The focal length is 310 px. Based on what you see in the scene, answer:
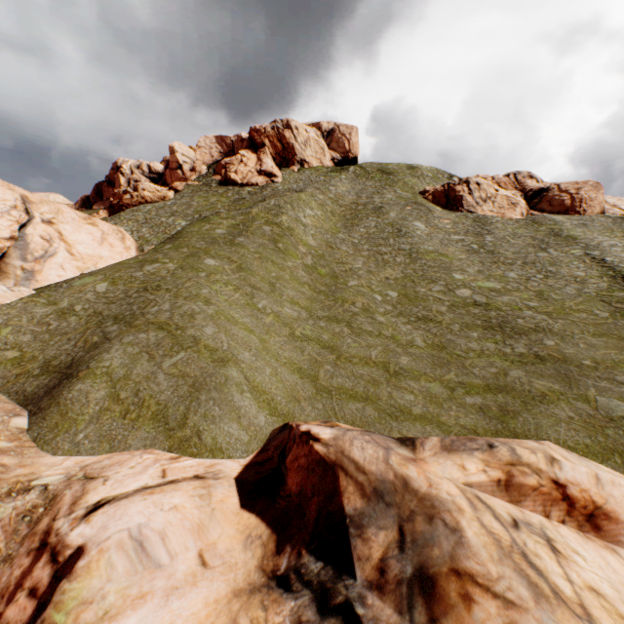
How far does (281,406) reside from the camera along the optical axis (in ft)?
44.4

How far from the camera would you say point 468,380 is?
16.2 meters

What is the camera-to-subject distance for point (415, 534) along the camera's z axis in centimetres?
698

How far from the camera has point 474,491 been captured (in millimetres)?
8609

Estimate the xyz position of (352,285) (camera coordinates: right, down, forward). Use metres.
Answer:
(3.46, -2.29, 26.66)

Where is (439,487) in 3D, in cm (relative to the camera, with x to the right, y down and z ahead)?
(326, 449, 800)

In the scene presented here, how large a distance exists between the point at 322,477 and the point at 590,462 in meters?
9.18

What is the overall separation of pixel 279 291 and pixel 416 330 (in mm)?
10029

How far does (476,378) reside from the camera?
53.5ft

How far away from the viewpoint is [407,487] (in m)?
8.02

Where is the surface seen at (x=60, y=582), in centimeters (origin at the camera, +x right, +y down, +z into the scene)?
(-502, 541, 624)

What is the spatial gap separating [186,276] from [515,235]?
121 feet

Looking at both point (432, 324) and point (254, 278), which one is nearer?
point (432, 324)

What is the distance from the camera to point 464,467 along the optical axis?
9.10 metres

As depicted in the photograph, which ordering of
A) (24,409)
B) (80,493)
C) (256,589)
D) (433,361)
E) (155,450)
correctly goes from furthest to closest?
(433,361), (24,409), (155,450), (80,493), (256,589)

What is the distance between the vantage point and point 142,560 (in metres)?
6.79

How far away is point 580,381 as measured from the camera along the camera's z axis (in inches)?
597

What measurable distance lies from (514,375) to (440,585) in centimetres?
1316

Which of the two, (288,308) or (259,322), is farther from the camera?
(288,308)

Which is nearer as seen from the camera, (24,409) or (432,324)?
(24,409)

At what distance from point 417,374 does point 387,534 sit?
10445 mm

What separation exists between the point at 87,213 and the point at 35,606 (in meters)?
81.4

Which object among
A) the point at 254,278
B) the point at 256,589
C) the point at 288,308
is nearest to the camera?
the point at 256,589
